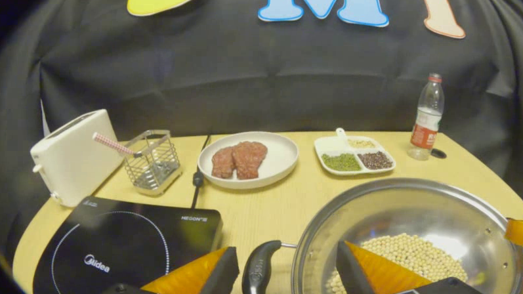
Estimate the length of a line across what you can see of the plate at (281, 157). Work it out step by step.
True span ≈ 21.7 cm
Edge pixels: (198, 165), (298, 155)
Span in pixels = √((298 − 198)² + (165 − 155)²) = 100 px
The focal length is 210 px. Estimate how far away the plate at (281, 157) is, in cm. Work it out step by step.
Depth = focal length × true span / span in pixels = 210 × 21.7 / 100 = 45.6 cm
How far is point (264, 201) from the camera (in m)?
0.343
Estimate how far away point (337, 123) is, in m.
0.575
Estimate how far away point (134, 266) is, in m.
0.162
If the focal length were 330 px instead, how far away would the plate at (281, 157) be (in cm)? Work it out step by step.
Depth = focal length × true span / span in pixels = 330 × 21.7 / 100 = 71.6 cm
